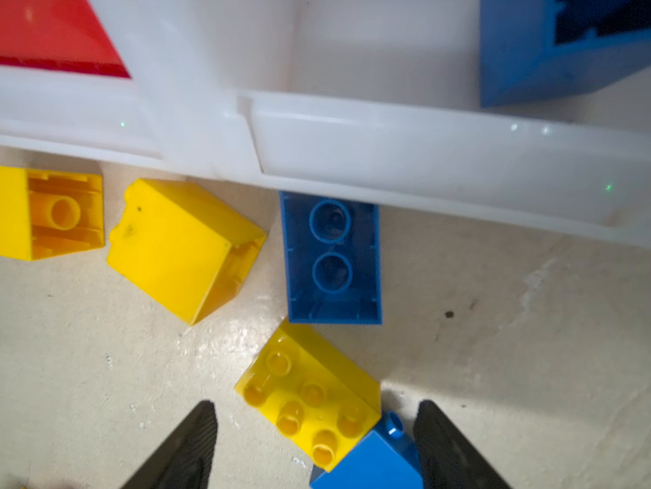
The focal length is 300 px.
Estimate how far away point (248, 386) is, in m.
0.114
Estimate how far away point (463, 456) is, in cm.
7.1
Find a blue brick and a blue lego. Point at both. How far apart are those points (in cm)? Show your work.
Blue brick: pixel (372, 488), depth ~ 11.6 cm
Blue lego: pixel (331, 229), depth ~ 10.1 cm
Offset in the image plane ~ 9.5 cm
Depth offset = 11.6 - 10.1 = 1.5 cm
Distance = sqrt(offset in the image plane**2 + depth offset**2) = sqrt(9.5**2 + 1.5**2) = 9.6 cm
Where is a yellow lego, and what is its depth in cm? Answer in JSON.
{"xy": [184, 246], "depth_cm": 9.7}
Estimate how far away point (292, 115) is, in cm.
7.1
